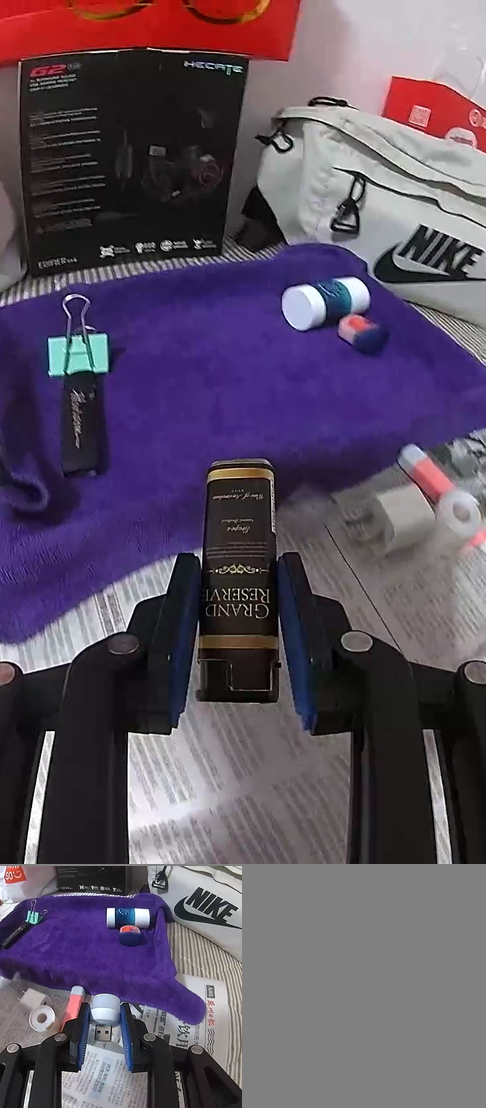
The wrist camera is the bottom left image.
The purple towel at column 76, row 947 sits 25.1 cm from the camera.
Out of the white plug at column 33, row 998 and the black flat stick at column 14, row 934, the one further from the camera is the black flat stick.
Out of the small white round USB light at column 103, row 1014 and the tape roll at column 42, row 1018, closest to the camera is the small white round USB light.
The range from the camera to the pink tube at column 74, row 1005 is 17.4 cm.
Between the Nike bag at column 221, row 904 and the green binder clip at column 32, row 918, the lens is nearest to the Nike bag.
